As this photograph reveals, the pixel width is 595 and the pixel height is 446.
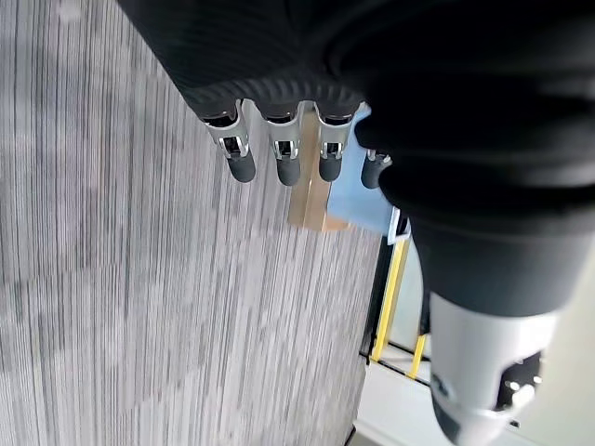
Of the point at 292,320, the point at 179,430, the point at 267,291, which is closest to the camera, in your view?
the point at 179,430

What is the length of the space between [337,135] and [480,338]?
11.8 cm

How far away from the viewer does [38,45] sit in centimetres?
38.1

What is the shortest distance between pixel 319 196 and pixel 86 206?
2.029ft

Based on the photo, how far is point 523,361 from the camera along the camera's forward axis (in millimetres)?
61

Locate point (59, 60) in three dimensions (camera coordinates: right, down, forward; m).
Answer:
(-0.343, -0.251, 0.405)

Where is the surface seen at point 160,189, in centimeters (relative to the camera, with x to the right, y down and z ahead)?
(-28.7, -10.1, 58.3)

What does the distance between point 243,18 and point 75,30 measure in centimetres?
52.7

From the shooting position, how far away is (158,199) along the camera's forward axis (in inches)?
23.13

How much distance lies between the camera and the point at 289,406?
1353 mm

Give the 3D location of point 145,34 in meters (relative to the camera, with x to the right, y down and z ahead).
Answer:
(-0.039, -0.050, 0.071)

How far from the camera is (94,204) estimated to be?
1.624 feet

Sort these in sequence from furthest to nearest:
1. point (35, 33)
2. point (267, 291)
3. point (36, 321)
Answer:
1. point (267, 291)
2. point (36, 321)
3. point (35, 33)

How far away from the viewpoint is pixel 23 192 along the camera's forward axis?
416 millimetres

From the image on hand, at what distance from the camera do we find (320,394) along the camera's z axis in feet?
5.540

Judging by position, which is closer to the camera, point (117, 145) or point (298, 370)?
point (117, 145)

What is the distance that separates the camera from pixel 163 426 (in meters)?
0.745

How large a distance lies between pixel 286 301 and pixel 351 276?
71.9 cm

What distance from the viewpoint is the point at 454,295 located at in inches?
2.46

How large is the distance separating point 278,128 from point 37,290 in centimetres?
53.6

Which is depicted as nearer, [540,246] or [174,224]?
[540,246]

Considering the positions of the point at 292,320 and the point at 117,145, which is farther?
the point at 292,320

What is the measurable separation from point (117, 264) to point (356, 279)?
1.491 meters
